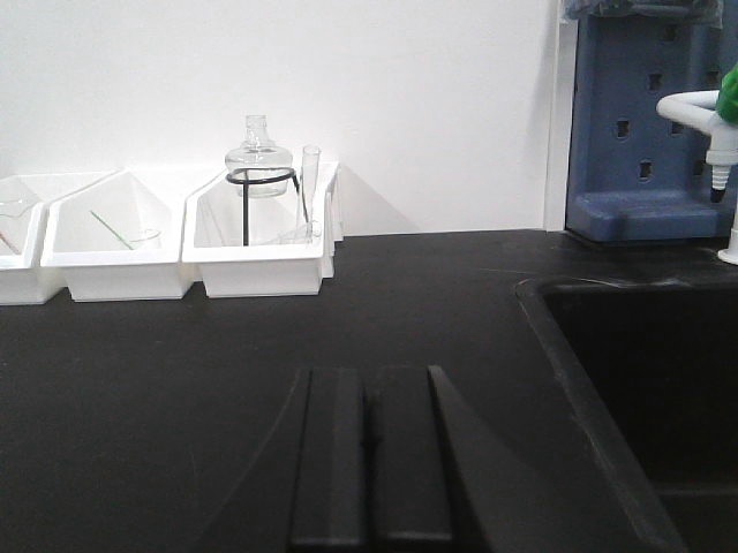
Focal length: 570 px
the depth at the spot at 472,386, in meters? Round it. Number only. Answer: 0.45
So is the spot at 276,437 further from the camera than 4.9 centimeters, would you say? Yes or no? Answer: Yes.
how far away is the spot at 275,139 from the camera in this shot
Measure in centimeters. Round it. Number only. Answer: 79
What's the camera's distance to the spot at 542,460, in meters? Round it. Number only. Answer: 0.37
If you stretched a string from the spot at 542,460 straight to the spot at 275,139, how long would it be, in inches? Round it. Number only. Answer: 22
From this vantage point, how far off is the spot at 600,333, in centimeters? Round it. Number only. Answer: 62
